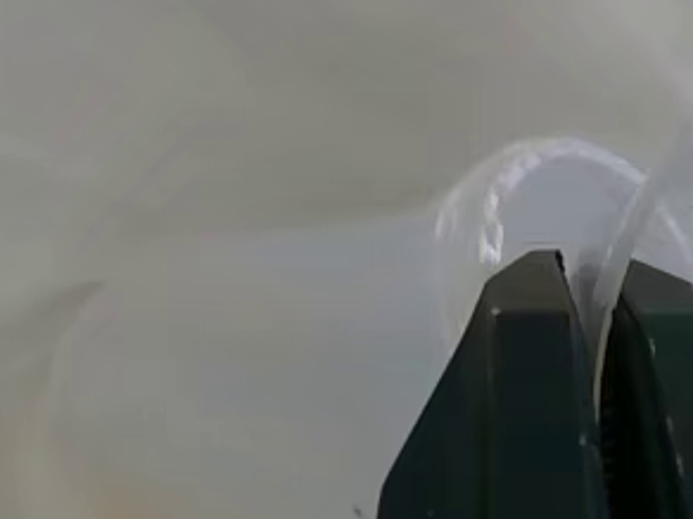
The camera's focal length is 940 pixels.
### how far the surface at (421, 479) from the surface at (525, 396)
around 0.4 inches

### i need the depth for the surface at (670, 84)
around 14.0 inches

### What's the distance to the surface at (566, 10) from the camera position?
around 13.3 inches

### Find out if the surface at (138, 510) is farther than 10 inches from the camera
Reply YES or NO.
NO

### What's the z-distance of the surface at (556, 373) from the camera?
around 2.7 inches

